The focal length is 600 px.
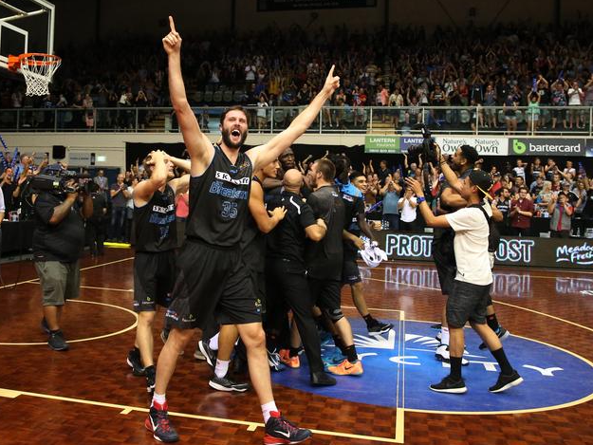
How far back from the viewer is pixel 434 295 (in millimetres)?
10733

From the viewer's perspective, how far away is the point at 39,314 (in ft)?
27.0

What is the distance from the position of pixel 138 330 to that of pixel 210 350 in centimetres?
86

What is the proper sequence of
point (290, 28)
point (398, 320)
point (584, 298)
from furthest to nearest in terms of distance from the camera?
point (290, 28) → point (584, 298) → point (398, 320)

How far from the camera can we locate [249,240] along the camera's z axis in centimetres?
531

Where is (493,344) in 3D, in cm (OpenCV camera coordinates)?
(183, 113, 553)

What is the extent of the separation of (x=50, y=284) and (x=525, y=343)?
5.65 m

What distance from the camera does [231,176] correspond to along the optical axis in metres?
4.19

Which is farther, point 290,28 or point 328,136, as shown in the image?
point 290,28

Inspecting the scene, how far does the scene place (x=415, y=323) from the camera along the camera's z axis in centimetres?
838

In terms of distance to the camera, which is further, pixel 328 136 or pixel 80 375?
pixel 328 136

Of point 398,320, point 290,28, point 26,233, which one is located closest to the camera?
point 398,320

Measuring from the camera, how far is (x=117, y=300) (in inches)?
371

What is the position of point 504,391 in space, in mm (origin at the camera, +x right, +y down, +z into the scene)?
(1923, 1563, 5527)

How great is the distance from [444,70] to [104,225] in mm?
14257

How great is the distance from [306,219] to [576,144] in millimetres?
15484

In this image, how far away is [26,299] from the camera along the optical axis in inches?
367

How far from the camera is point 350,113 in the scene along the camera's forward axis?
65.2ft

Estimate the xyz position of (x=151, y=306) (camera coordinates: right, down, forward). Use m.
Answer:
(-1.33, 0.78, 5.48)

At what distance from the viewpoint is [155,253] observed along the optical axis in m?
5.56

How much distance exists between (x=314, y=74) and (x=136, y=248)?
19723 mm

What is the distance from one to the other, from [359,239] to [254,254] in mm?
1855

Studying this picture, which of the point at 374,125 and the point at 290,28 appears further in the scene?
the point at 290,28
